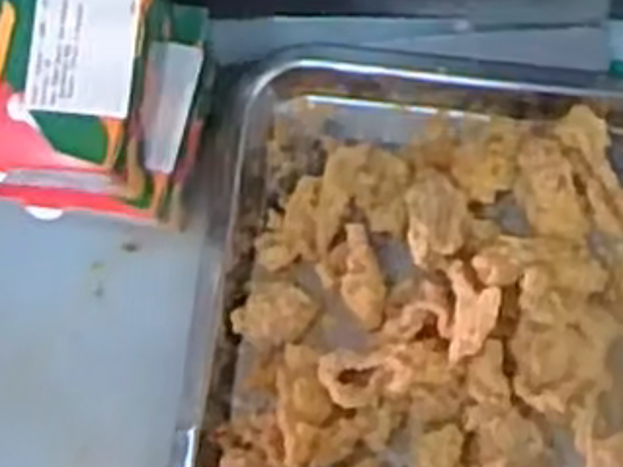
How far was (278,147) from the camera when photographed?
633mm

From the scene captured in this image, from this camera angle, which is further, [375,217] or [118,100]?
[375,217]

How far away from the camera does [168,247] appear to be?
0.659 meters

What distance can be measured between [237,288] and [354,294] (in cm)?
6.4

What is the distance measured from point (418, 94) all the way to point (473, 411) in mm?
170

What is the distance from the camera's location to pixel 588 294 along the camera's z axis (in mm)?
580

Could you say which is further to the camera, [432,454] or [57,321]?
[57,321]

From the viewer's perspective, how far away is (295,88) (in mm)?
633

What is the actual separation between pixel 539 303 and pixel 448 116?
0.112 m

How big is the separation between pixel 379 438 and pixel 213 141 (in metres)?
0.170

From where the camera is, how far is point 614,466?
21.82 inches

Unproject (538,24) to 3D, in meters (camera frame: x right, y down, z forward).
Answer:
(0.114, -0.105, 0.633)

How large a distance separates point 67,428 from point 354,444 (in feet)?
0.497

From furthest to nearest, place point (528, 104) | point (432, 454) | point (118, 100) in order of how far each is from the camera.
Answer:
1. point (528, 104)
2. point (432, 454)
3. point (118, 100)

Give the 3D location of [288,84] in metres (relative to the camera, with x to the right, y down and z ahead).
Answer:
(-0.011, -0.072, 0.632)

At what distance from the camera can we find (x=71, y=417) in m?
0.640

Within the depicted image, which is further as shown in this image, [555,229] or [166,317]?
[166,317]

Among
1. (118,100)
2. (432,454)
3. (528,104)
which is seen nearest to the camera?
(118,100)

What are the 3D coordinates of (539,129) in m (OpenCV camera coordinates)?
(0.111, -0.051, 0.610)

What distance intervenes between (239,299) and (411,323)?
0.301 feet

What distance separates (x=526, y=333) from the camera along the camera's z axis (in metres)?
0.567

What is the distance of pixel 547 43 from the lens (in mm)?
634

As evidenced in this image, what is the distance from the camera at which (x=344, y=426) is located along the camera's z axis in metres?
0.578
